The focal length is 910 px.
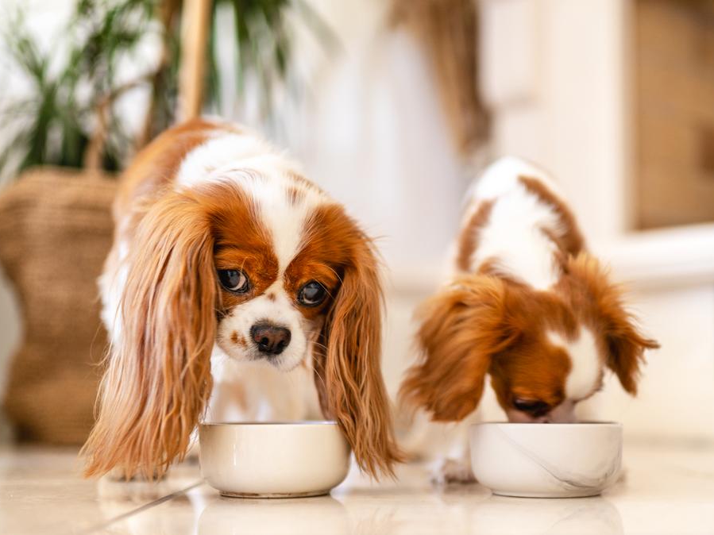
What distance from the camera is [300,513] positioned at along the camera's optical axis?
0.96 meters

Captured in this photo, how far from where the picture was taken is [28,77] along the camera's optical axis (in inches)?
89.8

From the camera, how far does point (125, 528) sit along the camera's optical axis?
34.7 inches

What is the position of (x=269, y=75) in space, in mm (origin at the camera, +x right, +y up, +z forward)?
(-226, 498, 2351)

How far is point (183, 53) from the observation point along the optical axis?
2.16 metres

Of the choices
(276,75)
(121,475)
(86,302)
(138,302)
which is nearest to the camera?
(138,302)

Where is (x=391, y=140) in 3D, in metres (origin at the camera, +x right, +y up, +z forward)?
(0.11, 0.40, 2.85)

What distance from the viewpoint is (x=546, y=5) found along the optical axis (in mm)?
2592

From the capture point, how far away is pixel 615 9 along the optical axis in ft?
8.01

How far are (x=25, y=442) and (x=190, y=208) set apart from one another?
1117 millimetres

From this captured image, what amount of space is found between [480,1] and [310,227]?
1.86 m

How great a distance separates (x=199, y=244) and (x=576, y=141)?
5.52ft

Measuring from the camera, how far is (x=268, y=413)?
145cm

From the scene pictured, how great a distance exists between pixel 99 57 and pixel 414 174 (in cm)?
105

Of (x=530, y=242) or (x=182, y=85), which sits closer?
(x=530, y=242)

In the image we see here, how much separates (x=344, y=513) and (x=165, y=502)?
0.77 feet

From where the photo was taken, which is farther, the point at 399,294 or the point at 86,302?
the point at 399,294

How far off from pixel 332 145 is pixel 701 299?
120 centimetres

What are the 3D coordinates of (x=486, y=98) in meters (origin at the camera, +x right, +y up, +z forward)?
(0.39, 0.51, 2.70)

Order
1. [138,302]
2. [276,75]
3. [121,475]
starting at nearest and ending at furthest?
[138,302] < [121,475] < [276,75]

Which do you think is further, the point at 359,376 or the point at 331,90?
the point at 331,90

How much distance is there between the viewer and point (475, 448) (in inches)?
44.4

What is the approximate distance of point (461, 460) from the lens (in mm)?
1322
